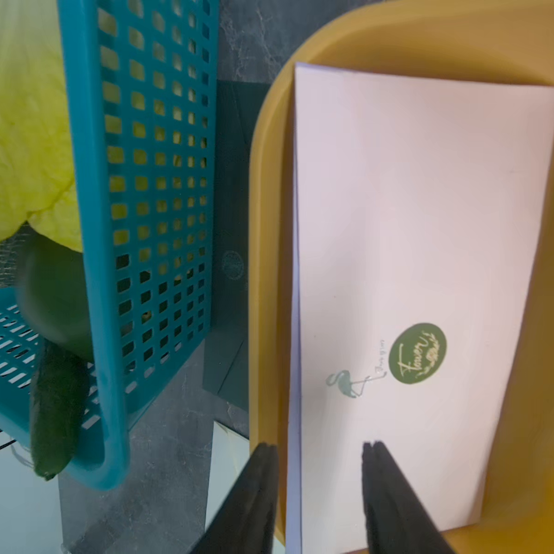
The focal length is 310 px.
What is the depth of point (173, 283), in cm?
17.6
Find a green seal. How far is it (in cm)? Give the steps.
Position in the image: (418, 349)
Endpoints: (396, 379), (439, 327)
Size in the image = sqrt((439 - 396)^2 + (379 - 327)^2) = 67 px
True size ≈ 3.0 cm
Depth = focal length * true size / size in the image = 310 * 3.0 / 67 = 13.9 cm
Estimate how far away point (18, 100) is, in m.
0.124
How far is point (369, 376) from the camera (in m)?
0.142
